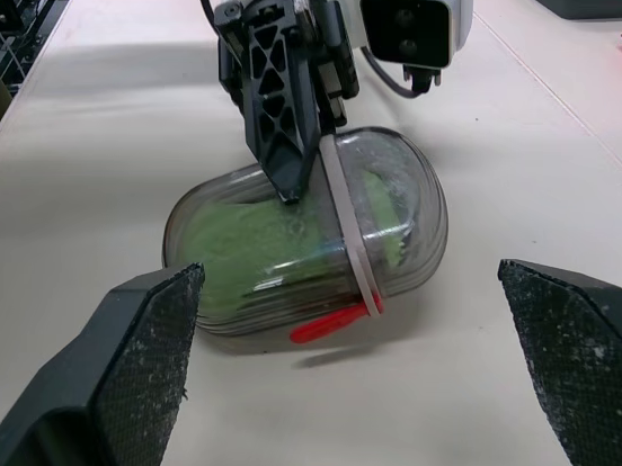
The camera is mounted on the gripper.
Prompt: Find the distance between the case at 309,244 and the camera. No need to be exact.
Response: 163 mm

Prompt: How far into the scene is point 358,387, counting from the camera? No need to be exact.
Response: 182 mm

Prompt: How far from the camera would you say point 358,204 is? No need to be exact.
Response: 169 mm

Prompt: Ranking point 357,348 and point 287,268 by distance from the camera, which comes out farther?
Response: point 357,348

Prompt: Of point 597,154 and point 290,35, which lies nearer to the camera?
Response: point 290,35

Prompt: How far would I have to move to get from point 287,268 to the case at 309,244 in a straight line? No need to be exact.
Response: 12 mm

